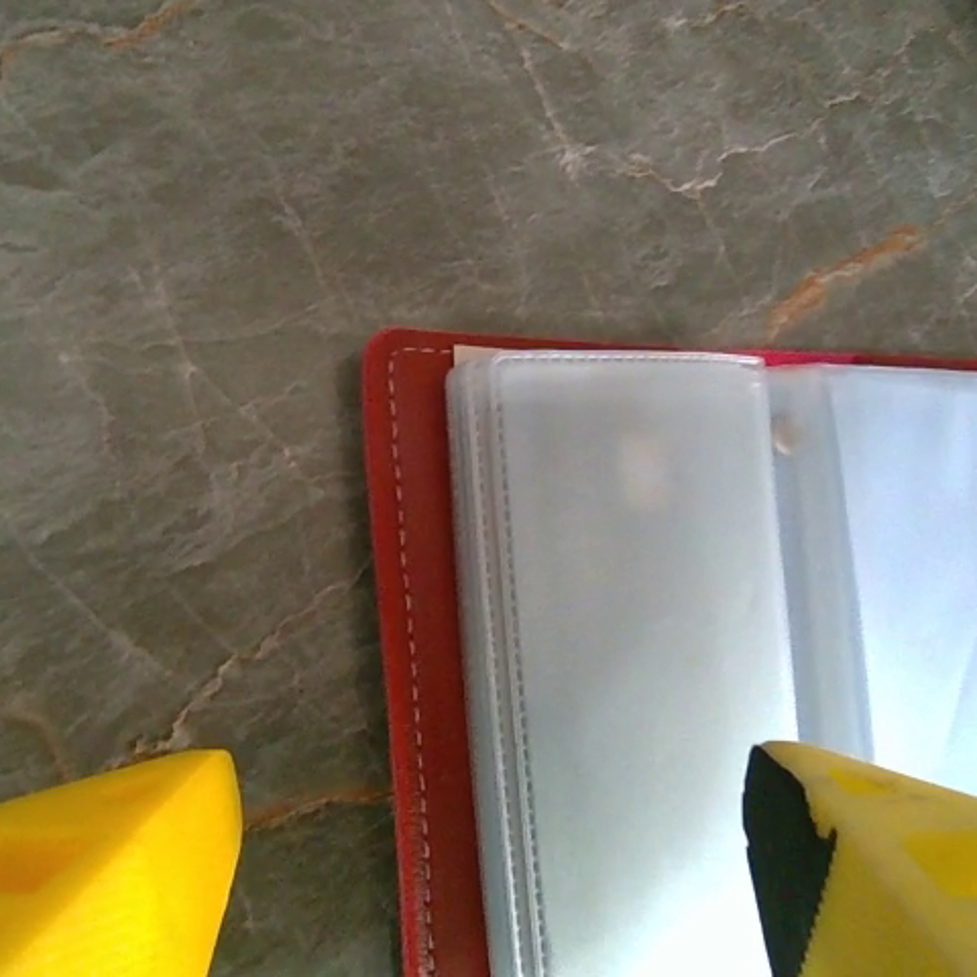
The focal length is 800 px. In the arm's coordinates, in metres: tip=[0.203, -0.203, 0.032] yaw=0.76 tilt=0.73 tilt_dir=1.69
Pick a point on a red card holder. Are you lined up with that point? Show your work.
Red card holder: at (408, 361)
Spot straight below the gripper: (437, 763)
Gap right in the picture ≈ -0.004 m
Gap up in the picture ≈ 0.054 m
Picture right, in the arm's axes = (cos(yaw), sin(yaw)) = (cos(0.76), sin(0.76)) = (0.725, 0.689)
Picture up, in the arm's axes = (-sin(yaw), cos(yaw)) = (-0.689, 0.725)
Move = gap right * picture right + gap up * picture up = -0.004 * (0.725, 0.689) + 0.054 * (-0.689, 0.725) = (-0.040, 0.036) m
Target = tip + move = (0.203, -0.203) + (-0.040, 0.036) = (0.163, -0.167) m
Length of the move = sqrt((-0.040)^2 + 0.036^2) = 0.054 m
Lined up (within 0.02 m)? 0.054 >= 0.02, so no
